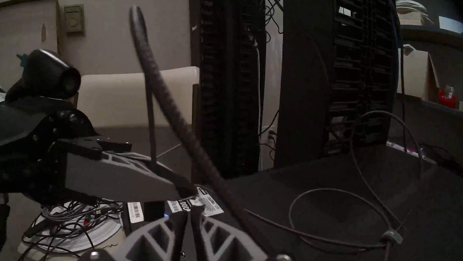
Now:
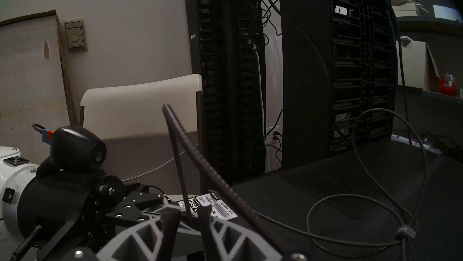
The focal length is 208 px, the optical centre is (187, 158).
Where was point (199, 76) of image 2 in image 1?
[197, 69]
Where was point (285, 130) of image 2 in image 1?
[280, 129]
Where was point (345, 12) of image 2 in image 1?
[348, 14]
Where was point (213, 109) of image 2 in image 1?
[210, 104]
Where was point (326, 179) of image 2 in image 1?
[317, 180]
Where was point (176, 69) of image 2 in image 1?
[175, 61]
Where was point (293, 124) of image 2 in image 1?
[288, 123]
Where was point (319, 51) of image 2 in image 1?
[320, 50]
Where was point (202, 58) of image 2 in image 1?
[201, 52]
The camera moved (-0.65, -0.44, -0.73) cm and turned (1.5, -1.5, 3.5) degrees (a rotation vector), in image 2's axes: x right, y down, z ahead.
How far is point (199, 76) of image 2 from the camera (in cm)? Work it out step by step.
Same point in image 1: (197, 69)
Lens distortion: small
Without the rotation = (197, 69) rotated by (-1.5, 1.5, -3.5) degrees = (197, 75)
Shift in x = 197 - 199 = -2 px, too small to triangulate
Estimated depth ≈ 72.8 cm
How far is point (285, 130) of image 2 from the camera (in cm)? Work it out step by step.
Same point in image 1: (280, 129)
Lens distortion: small
Without the rotation = (280, 129) rotated by (-1.5, 1.5, -3.5) degrees = (284, 128)
Shift in y = 128 - 130 = -2 px, too small to triangulate
Estimated depth ≈ 51.8 cm
